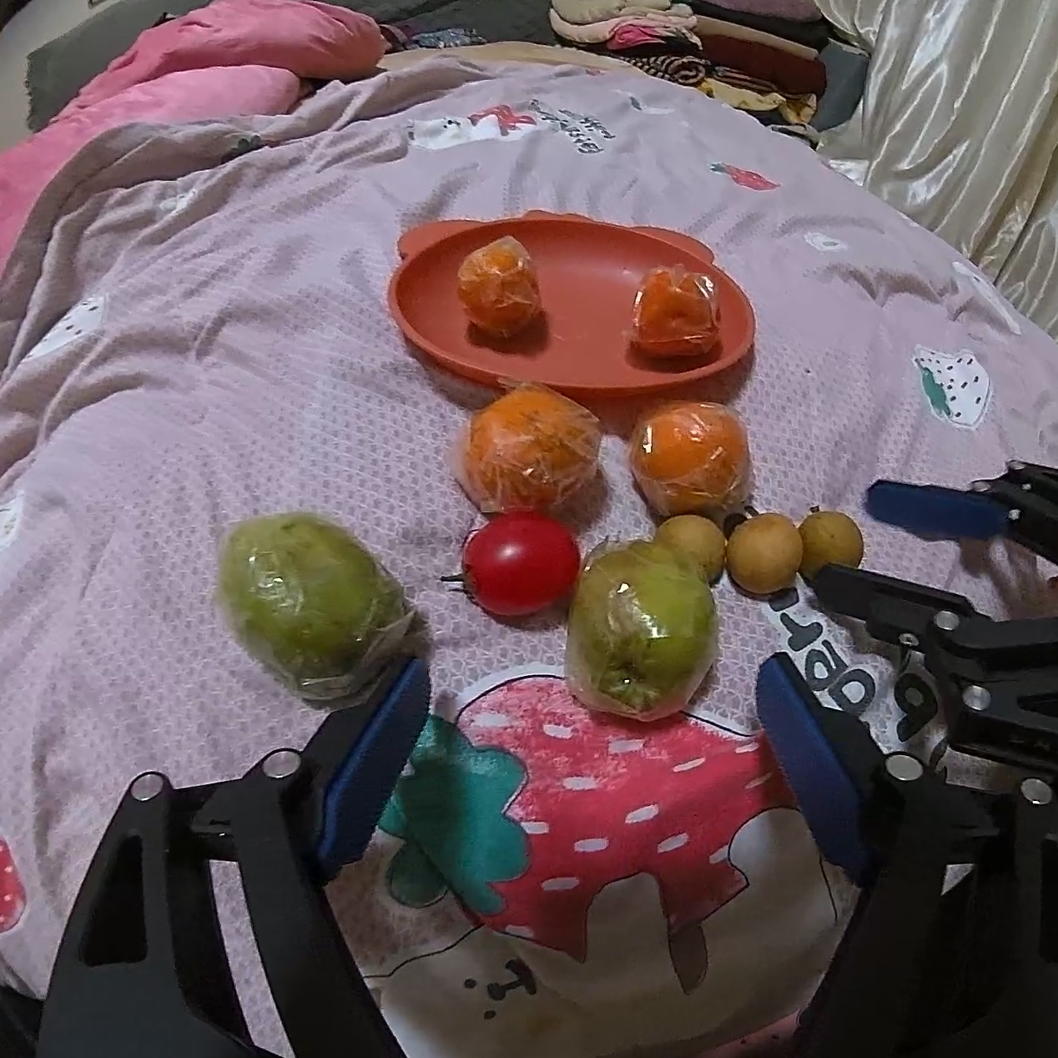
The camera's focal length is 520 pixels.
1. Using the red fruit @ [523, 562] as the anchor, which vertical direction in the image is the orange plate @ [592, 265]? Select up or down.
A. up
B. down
A
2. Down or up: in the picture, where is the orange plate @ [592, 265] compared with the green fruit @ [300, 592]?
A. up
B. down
A
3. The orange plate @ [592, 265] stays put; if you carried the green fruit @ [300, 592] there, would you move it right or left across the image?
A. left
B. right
B
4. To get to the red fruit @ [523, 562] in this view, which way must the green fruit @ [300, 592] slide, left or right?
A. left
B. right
B
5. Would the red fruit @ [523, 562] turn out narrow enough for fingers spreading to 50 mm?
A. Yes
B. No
A
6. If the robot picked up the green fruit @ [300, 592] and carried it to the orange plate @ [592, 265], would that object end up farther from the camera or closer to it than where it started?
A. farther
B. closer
A
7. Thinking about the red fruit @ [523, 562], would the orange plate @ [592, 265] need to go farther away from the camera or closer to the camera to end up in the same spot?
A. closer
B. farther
A
